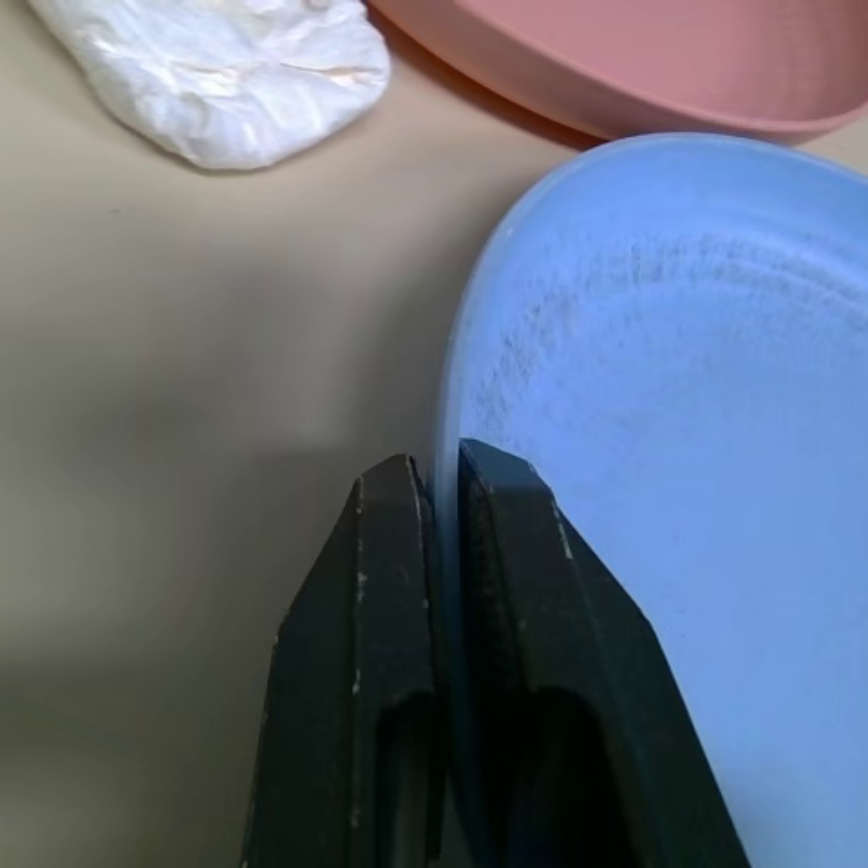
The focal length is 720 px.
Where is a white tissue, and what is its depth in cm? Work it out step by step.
Location: (232, 82)
Edges: (91, 84), (386, 84)
Size in the image = 386 − 91 = 295 px
Real size ≈ 5.7 cm
Distance from the camera = focal length × real size ÷ size in the image = 720 × 5.7 ÷ 295 = 13.9 cm
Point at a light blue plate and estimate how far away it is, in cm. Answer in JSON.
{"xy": [702, 320], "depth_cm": 15.0}
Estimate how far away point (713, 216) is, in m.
0.154
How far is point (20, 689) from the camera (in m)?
0.089
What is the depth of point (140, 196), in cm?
13.1
